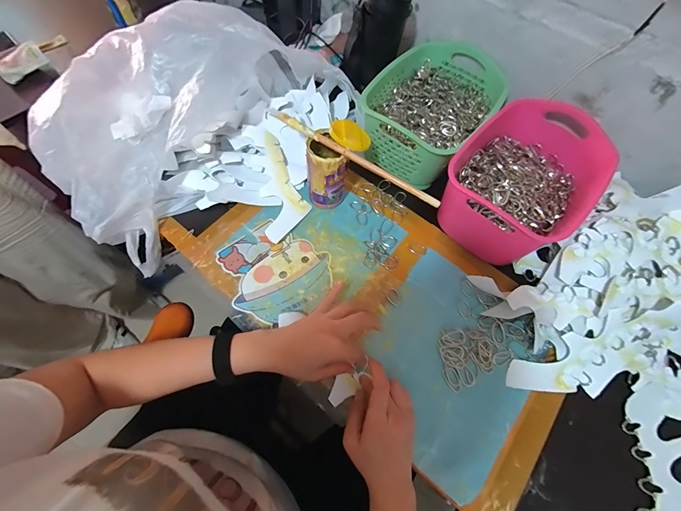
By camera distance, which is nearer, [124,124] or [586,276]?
[586,276]

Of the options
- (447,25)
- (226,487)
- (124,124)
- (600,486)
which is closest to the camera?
(226,487)

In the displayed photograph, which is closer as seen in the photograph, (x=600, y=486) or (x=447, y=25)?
(x=600, y=486)

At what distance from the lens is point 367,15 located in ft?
1.732

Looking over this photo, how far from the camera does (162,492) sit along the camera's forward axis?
24.4 centimetres

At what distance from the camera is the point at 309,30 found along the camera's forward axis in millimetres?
606

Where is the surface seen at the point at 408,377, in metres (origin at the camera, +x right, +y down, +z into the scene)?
(0.094, 0.169, 0.430)

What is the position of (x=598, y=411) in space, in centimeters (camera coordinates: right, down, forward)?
(35.7, 21.6, 42.5)

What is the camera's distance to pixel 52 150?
1.450ft

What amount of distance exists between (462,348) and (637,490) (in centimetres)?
26.4

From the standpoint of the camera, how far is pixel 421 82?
0.595m

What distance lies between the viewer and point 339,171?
46.3 cm

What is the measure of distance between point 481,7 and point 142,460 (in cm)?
76.1

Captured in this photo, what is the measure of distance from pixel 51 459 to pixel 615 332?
2.070 ft

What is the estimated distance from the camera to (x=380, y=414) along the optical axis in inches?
13.77

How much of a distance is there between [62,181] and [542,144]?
0.784 metres

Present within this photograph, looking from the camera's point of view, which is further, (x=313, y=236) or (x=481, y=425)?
(x=313, y=236)

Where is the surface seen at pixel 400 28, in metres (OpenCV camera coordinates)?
(0.105, -0.396, 0.539)

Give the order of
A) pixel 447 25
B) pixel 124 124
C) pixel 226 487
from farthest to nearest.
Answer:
pixel 447 25 → pixel 124 124 → pixel 226 487

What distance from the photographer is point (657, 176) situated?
523 mm

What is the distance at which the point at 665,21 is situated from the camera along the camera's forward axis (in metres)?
0.403

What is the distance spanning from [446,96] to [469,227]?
28.1cm

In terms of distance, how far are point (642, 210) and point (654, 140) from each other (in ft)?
0.425
